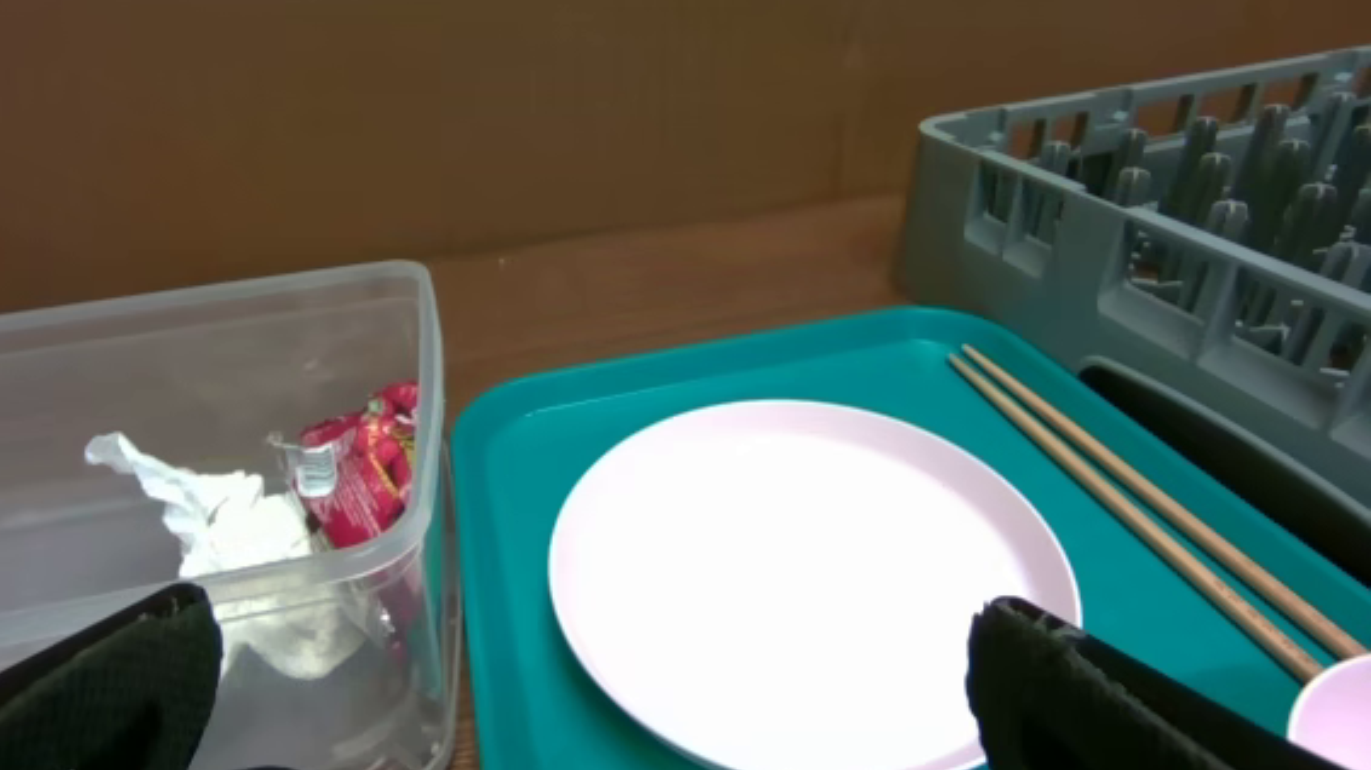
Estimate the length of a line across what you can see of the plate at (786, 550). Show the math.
True size ≈ 17.9 cm
Edges: (553, 593), (1076, 593)
Size in the image = 1076 - 553 = 523 px
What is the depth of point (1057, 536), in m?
0.312
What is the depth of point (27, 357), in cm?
32.5
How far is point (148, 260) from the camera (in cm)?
57.9
